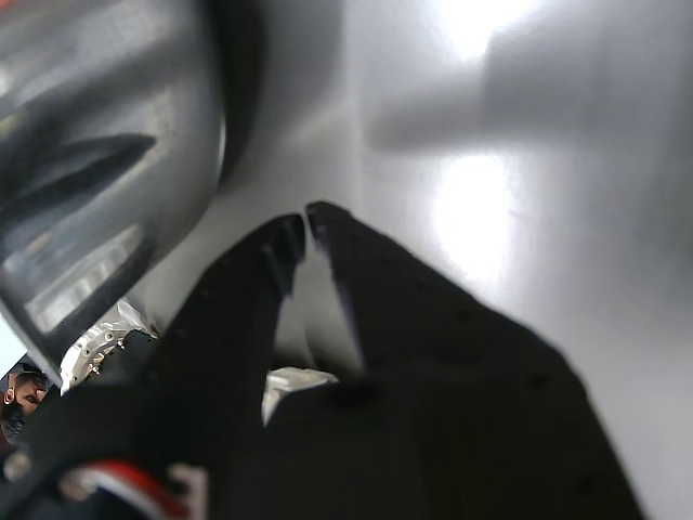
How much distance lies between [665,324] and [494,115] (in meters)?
0.077

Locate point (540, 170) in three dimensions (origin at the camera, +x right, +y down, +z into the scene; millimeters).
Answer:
(50, -23, 104)

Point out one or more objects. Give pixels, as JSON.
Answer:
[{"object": "pan", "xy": [103, 163]}]

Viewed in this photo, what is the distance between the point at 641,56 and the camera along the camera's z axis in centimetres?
7.0

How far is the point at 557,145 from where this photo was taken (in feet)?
0.319

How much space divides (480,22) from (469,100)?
0.021 m

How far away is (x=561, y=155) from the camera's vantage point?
9.8 centimetres

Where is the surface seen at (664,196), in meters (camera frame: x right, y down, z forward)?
(0.077, -0.016, 0.085)

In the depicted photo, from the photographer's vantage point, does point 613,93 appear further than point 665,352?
No

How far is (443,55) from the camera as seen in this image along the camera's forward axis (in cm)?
10.0

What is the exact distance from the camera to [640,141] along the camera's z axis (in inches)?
3.23

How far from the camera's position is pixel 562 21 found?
7.7 centimetres

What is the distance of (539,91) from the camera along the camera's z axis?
0.091 m

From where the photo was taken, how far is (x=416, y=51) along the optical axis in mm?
103

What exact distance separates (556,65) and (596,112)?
1.4cm
